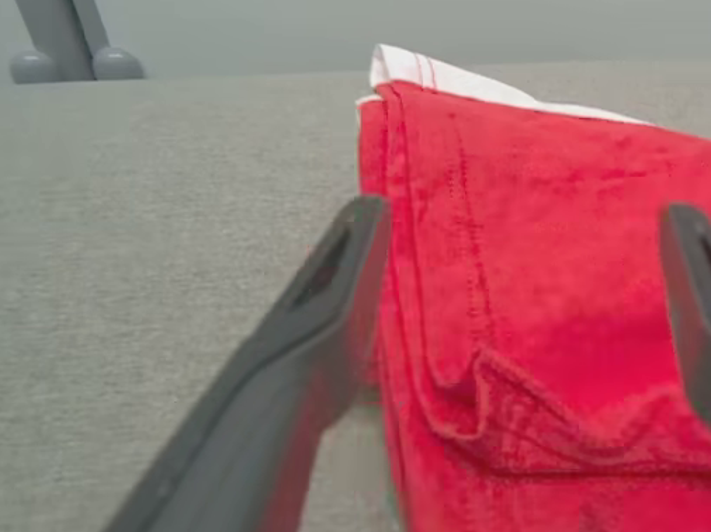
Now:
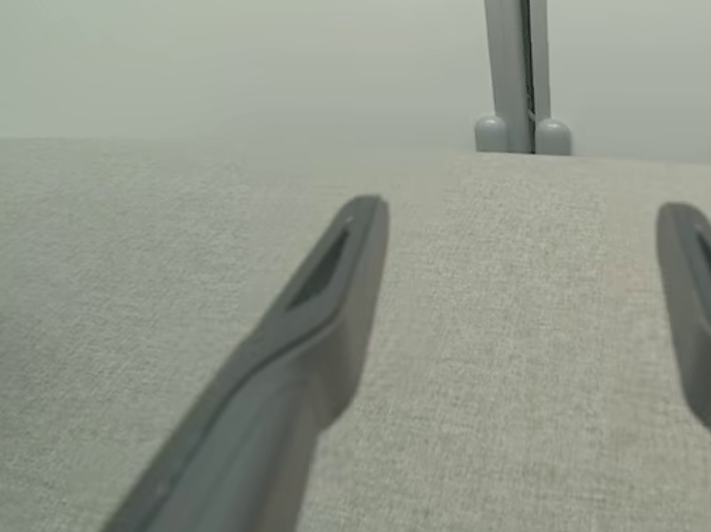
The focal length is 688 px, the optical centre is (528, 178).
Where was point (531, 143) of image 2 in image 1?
[91, 74]
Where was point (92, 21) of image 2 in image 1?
out of view
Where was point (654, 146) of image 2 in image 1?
[246, 68]
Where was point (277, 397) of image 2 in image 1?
on the gripper
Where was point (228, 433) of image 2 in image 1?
on the gripper
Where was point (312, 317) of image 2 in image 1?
on the gripper
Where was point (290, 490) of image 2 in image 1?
on the gripper
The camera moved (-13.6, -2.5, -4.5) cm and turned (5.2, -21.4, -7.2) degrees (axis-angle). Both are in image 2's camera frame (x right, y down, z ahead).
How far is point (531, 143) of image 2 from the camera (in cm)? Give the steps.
Match in image 1: (91, 74)
Lens distortion: small
Corrected for the turn = (91, 74) rotated by (-5.2, 21.4, 7.2) degrees = (406, 116)
Parallax in x = 406 - 531 = -125 px
Pixels from centre = 406 - 528 = -122 px
Depth = (focal length · move right - pixels from centre · move ahead) / parallax = (688 · (-13.6) - (-122) · (-4.5)) / (-125) = (-9356.8 - 549) / (-125) = -9905.8 / (-125) = 79.2 cm
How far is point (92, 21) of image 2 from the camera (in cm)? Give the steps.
Match in image 1: out of view, so can't triangulate
Depth ≈ 82.9 cm
